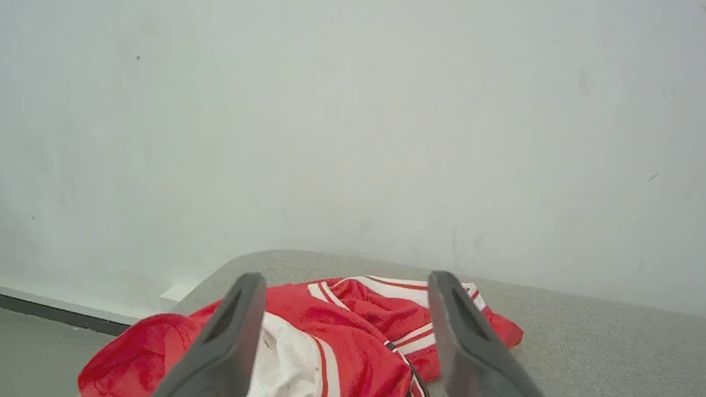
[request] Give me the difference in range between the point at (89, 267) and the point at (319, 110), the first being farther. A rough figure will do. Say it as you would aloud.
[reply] twenty-five centimetres
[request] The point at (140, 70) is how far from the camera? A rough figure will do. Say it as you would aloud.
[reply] sixty-eight centimetres
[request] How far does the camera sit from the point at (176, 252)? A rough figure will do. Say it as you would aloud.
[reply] eighty centimetres
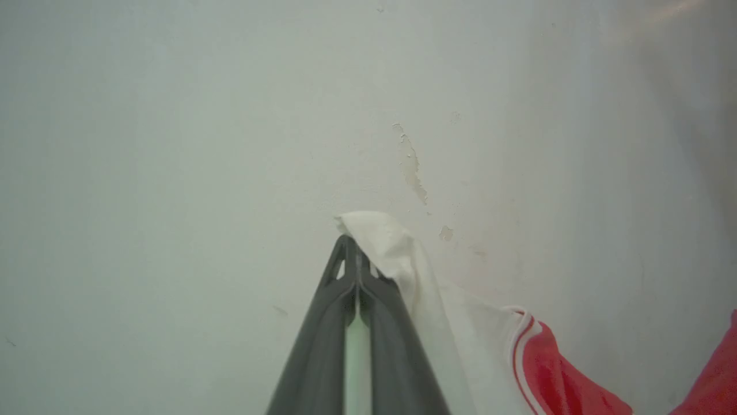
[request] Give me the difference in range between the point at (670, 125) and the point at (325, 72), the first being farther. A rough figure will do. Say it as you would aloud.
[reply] eight centimetres
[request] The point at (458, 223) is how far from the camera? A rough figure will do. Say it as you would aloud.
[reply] twenty-eight centimetres
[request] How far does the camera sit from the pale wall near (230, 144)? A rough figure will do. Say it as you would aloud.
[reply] twenty-four centimetres
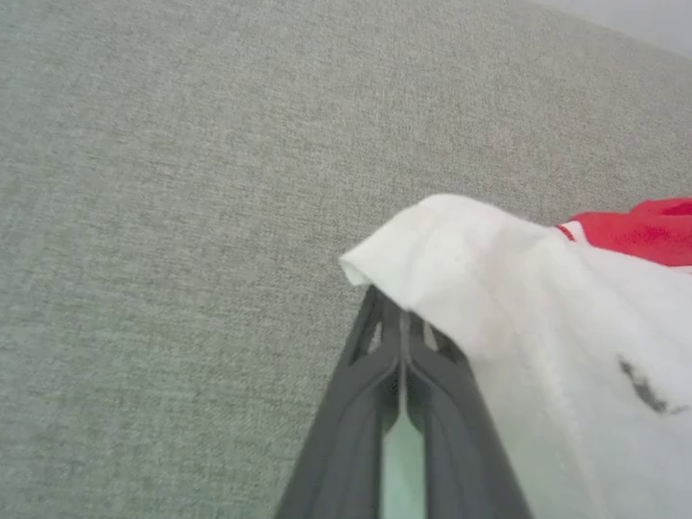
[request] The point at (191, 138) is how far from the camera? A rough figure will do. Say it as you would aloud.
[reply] sixteen centimetres
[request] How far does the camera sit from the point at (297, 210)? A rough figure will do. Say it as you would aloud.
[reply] sixteen centimetres
